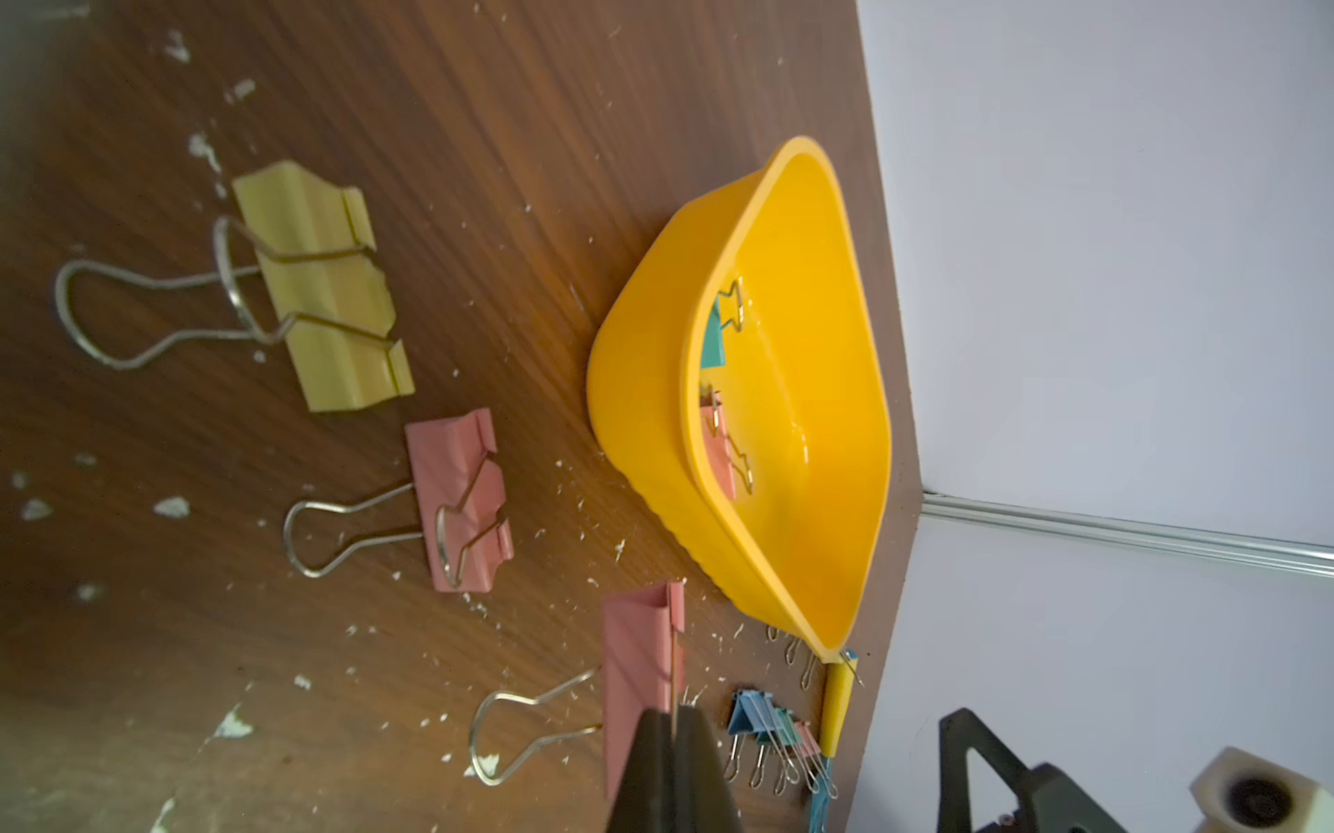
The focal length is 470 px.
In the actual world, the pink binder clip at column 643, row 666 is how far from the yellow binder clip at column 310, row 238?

4.9in

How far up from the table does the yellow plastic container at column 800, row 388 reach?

2.7in

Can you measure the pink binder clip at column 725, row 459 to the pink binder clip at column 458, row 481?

5.9in

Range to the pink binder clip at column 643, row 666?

4.7in

